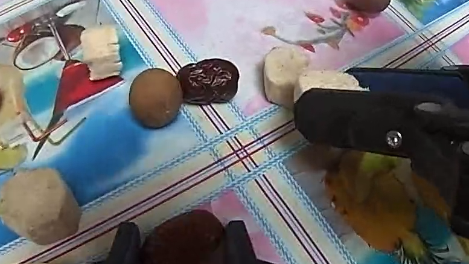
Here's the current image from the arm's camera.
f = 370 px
From the image, the width of the wrinkled red date at (x=207, y=81) is estimated at 2.4 cm.
